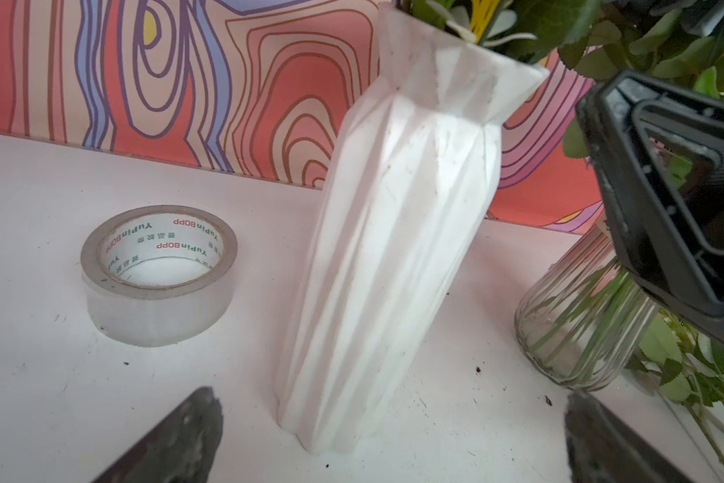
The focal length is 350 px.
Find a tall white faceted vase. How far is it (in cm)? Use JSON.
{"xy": [413, 175], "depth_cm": 13.7}
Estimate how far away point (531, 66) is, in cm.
12.4
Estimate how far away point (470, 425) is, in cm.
27.8
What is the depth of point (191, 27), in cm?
38.5
